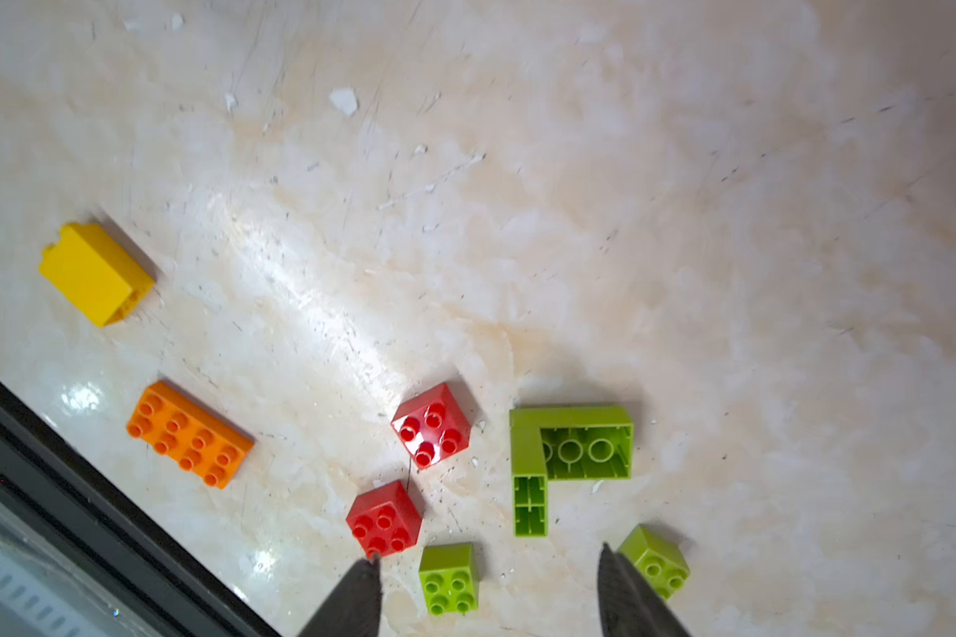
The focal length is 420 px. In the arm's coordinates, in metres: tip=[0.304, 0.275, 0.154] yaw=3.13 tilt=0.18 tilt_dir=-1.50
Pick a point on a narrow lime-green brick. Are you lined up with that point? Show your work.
Narrow lime-green brick: pixel (658, 559)
Where the gripper would land: (495, 364)
Offset right in the image ≈ 0.095 m
Offset up in the image ≈ -0.105 m
Image right, in the arm's axes = (cos(yaw), sin(yaw)) = (cos(3.13), sin(3.13)) = (-1.000, 0.012)
Image up, in the arm's axes = (-sin(yaw), cos(yaw)) = (-0.012, -1.000)
Move = offset right × image right + offset up × image up = 0.095 × (-1.000, 0.012) + (-0.105) × (-0.012, -1.000) = (-0.094, 0.106) m
Goal = tip + move = (0.304, 0.275) + (-0.094, 0.106) = (0.210, 0.381) m
Length of the move = √((-0.094)² + 0.106²) = 0.142 m
Lined up (within 0.02 m)? 0.142 ≥ 0.02, so no
